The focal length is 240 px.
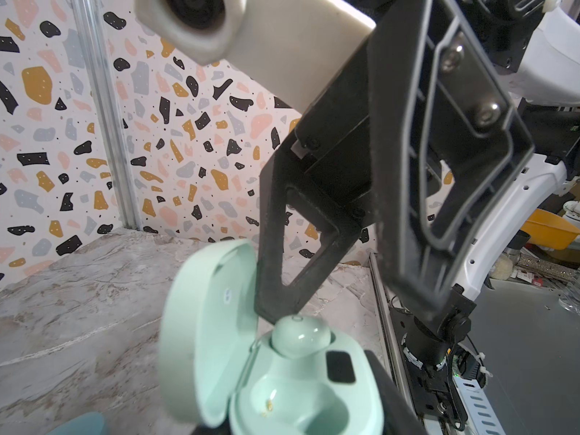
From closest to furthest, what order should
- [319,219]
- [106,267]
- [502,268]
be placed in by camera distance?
[319,219] < [106,267] < [502,268]

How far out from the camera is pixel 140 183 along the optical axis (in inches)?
29.01

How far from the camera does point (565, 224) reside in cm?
67.0

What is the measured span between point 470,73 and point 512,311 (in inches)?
27.21

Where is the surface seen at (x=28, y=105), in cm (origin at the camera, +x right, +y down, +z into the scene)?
(-49.5, -20.0, 50.8)

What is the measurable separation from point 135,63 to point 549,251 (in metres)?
1.300

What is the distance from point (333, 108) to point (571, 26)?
289 millimetres

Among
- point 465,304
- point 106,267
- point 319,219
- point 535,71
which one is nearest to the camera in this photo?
point 319,219

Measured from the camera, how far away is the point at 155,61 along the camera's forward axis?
0.606 metres

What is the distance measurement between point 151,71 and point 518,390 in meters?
0.947

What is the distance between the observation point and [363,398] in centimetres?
5.9

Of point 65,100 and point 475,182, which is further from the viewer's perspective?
point 65,100

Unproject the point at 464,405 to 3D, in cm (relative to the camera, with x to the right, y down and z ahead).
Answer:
(26.1, 26.2, 33.2)

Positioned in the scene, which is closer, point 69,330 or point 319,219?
point 319,219

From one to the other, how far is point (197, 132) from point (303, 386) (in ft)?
2.239

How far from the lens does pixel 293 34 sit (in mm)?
101

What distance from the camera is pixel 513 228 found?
12.17 inches

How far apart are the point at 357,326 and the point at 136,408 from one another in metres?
0.358

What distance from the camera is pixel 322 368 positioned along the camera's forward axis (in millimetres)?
69

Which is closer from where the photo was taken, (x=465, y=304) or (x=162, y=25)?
(x=162, y=25)

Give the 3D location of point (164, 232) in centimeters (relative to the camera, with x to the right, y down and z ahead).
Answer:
(-38.8, 4.7, 79.1)

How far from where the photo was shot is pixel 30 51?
502 mm

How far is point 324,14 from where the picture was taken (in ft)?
0.312
